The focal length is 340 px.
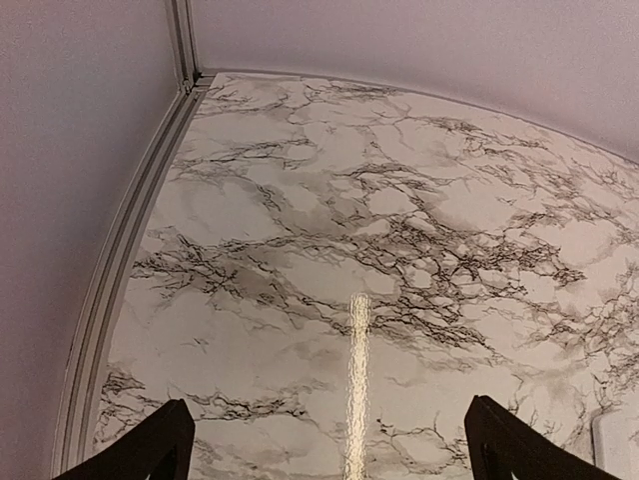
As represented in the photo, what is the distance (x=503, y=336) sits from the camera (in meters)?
0.309

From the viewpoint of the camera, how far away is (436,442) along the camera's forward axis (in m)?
0.252

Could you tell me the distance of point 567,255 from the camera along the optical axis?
0.374m

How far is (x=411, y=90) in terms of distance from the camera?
0.527 meters

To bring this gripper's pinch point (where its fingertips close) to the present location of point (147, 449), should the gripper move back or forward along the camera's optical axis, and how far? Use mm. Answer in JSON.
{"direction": "back", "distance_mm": 27}

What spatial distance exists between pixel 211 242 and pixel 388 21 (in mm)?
414

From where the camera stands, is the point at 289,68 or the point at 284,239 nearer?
the point at 284,239

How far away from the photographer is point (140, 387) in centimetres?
24.8

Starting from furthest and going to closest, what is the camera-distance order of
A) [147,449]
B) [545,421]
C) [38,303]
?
[545,421], [38,303], [147,449]

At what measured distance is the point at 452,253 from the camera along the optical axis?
1.160 ft

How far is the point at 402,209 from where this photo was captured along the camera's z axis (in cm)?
37.6

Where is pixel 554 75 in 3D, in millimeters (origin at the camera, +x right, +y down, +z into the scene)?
(413, -309, 458)

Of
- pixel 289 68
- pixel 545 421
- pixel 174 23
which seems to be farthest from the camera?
pixel 289 68

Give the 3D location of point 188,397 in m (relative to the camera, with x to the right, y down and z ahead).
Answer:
(-0.117, 0.127, 0.251)

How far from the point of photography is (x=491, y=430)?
0.247ft

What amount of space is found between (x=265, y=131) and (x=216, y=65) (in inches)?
8.34

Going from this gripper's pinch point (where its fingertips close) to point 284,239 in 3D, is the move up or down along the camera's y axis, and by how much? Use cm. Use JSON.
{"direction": "up", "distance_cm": 6.1}

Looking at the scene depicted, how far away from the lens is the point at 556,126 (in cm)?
54.1

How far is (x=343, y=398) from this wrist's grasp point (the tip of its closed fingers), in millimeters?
190

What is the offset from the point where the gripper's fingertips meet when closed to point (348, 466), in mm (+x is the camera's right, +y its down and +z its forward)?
(18, 127, 144)

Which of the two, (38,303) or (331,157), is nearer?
(38,303)

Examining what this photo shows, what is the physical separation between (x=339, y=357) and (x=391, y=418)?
0.234 ft

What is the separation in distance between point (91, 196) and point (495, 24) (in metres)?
0.611

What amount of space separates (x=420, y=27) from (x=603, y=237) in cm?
43.5

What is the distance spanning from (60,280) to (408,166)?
16.51 inches

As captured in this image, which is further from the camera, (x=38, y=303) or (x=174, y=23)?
(x=174, y=23)

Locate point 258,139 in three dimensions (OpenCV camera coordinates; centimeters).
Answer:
(-8.6, -13.6, 40.9)
